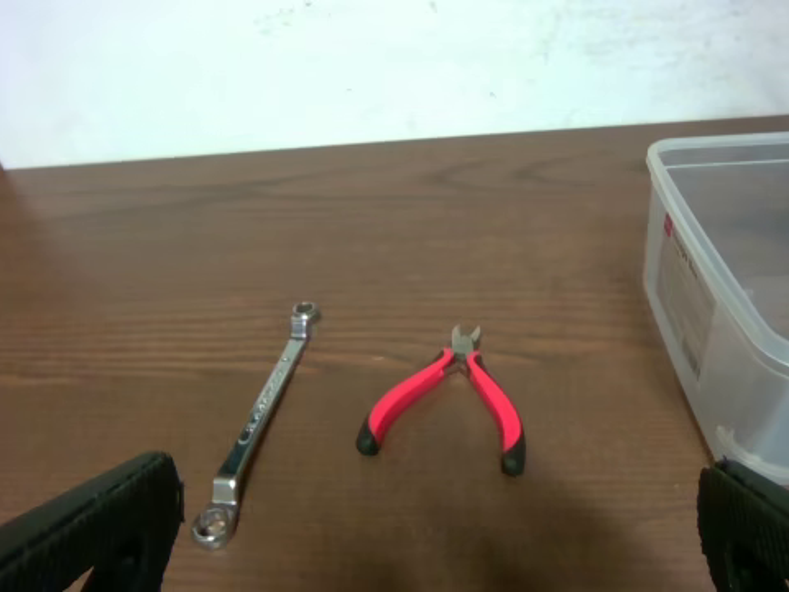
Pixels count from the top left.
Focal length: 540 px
the wrench seen at (216, 520) lateral side relative to the gripper	left
the red pliers seen at (461, 356) left/right of gripper	right
the red pliers seen at (461, 356) along-axis offset from fingertips	20.8 cm
